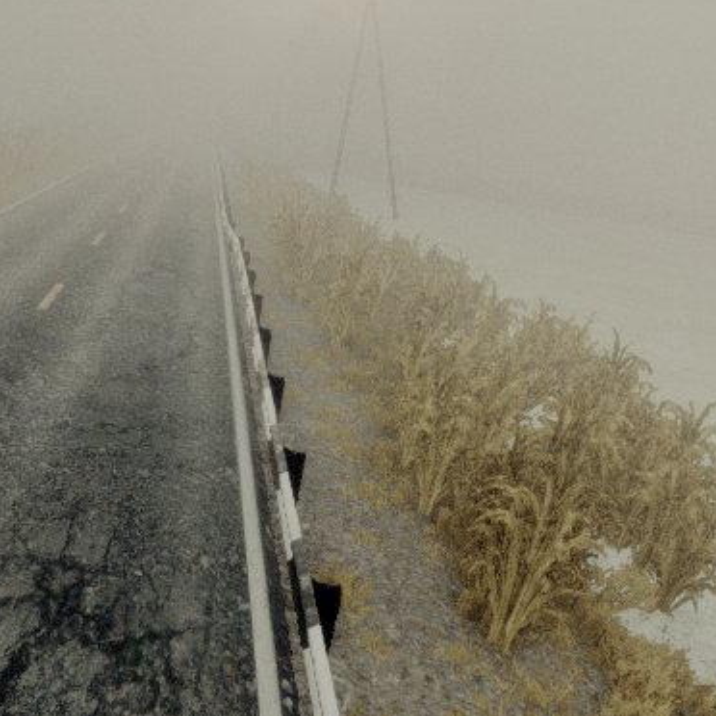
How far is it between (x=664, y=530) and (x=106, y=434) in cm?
674

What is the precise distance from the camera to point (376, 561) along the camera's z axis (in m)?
6.65

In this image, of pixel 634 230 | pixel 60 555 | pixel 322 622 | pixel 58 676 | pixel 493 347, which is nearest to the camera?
pixel 58 676

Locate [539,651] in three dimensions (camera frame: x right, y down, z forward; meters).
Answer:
(1.61, 2.70, 6.01)

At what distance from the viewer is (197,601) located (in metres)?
5.23

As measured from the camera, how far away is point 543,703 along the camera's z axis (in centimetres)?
540

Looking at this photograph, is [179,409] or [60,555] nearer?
[60,555]

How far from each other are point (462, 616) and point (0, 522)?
4519 millimetres

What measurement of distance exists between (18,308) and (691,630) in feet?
36.5

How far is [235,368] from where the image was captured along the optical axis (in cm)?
1030

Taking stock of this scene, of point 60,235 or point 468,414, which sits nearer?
point 468,414

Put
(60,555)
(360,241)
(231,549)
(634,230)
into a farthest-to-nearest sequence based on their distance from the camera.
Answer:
(634,230), (360,241), (231,549), (60,555)

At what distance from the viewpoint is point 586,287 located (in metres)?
27.8

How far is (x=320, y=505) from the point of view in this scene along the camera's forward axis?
7380 millimetres

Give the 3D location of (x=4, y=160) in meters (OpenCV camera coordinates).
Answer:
(-17.31, -9.69, 27.76)

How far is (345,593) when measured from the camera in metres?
5.86

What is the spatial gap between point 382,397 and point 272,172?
78.3 ft

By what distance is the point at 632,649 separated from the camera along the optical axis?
5.99m

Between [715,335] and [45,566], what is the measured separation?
77.3ft

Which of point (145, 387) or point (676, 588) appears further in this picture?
point (145, 387)
